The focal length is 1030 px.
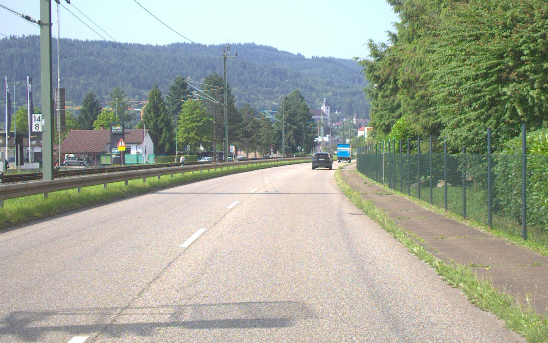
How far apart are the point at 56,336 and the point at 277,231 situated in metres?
11.3

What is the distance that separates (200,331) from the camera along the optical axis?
8810 mm

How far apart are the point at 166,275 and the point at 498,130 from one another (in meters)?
9.90

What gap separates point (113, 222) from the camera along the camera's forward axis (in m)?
21.7

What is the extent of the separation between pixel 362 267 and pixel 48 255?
455 cm

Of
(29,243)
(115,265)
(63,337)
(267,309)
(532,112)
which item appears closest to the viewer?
(63,337)

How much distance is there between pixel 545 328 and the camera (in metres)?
8.25

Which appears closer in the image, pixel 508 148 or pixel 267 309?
pixel 267 309

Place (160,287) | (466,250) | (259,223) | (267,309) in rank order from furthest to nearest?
(259,223), (466,250), (160,287), (267,309)

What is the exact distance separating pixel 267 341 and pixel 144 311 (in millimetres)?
1942

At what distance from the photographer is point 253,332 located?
28.7 ft

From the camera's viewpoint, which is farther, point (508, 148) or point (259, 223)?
point (259, 223)

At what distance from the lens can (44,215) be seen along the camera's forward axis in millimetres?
22322

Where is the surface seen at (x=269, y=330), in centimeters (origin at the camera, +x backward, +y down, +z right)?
(-885, 136, -3)

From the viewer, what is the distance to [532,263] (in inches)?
527

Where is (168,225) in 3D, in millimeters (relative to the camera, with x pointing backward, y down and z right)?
(-20935, 1098, -2138)

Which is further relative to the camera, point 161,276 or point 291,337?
point 161,276

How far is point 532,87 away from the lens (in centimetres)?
1964

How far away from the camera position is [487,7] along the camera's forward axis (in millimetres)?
20524

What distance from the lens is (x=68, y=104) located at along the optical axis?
3691 centimetres

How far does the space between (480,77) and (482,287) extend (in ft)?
32.3

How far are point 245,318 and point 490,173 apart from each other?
12276 millimetres

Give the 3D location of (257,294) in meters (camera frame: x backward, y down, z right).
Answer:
(-11.07, 1.31, -0.17)
